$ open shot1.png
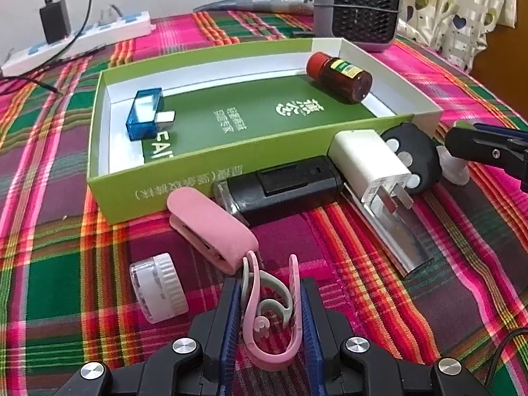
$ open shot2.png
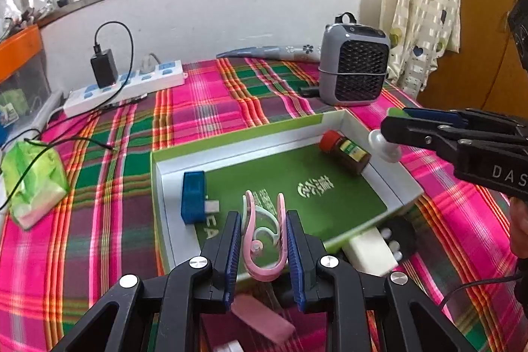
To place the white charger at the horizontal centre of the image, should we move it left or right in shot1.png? left
